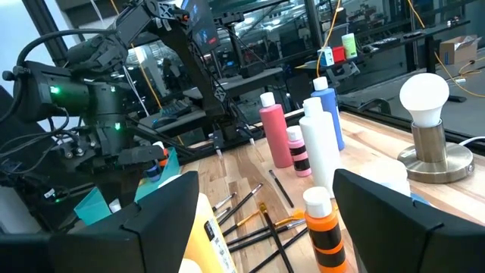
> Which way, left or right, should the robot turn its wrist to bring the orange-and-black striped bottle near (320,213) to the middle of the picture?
right
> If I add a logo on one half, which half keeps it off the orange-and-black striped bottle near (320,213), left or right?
left
